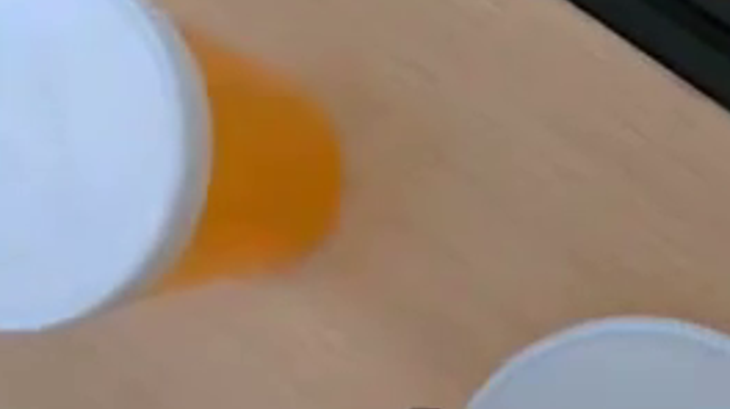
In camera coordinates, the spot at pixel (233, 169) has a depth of 12.7 cm.
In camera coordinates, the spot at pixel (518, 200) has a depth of 16.5 cm.
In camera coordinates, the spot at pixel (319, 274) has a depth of 17.6 cm.
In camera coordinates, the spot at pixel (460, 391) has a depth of 16.8 cm.
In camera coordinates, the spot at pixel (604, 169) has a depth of 16.1 cm.
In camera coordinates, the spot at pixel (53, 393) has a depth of 19.1 cm.
